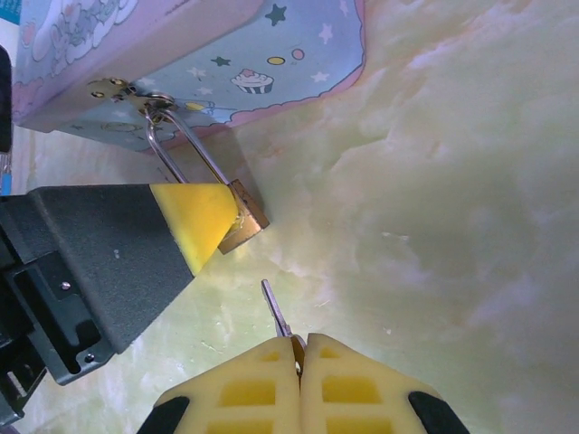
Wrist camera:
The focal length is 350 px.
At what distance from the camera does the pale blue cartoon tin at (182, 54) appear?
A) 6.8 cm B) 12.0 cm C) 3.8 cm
B
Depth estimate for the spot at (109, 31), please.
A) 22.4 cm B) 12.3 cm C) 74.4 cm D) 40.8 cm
B
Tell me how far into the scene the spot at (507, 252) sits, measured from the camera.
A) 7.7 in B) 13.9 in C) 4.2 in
C
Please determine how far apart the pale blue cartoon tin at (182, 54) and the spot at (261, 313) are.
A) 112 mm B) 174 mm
A
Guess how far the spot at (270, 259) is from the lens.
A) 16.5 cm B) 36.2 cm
A
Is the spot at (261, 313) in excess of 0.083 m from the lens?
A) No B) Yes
B
